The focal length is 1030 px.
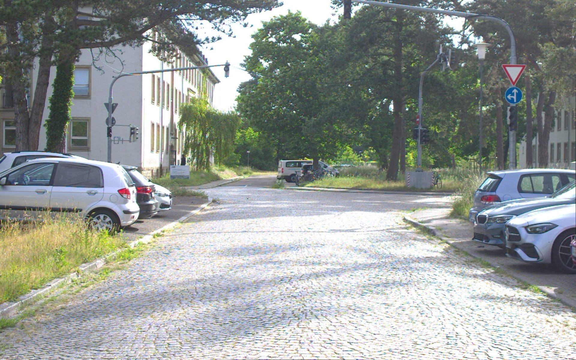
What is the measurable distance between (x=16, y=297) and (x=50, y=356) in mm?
2835

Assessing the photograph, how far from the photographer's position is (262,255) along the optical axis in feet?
56.4

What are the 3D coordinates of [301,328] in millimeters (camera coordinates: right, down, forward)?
(140, 1400, 9551)

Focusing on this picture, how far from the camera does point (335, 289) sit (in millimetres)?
12704

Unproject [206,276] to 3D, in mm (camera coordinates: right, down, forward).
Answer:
(-1072, 1350, 13914)

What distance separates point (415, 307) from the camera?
36.8 feet

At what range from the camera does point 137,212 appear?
1971cm

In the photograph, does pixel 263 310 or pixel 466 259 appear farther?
pixel 466 259

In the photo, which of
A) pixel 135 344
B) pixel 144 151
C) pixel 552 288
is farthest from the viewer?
pixel 144 151

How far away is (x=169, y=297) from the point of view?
11.8 m

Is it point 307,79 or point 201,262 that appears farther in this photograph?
point 307,79

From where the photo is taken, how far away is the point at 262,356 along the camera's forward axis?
810 centimetres

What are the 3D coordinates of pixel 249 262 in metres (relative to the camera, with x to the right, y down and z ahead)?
(-0.57, 1.32, 15.98)

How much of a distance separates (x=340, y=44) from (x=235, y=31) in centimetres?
3685

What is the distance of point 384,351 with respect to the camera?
28.3 feet

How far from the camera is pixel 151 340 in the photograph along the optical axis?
8.95 m

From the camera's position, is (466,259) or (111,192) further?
(111,192)

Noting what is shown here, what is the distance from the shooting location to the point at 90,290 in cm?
1273

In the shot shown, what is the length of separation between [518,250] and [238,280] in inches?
188

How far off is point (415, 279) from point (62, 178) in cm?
822

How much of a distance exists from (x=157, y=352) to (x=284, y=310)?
248cm

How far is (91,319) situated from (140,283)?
291 cm

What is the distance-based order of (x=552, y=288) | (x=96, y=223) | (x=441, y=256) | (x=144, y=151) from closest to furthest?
(x=552, y=288)
(x=96, y=223)
(x=441, y=256)
(x=144, y=151)
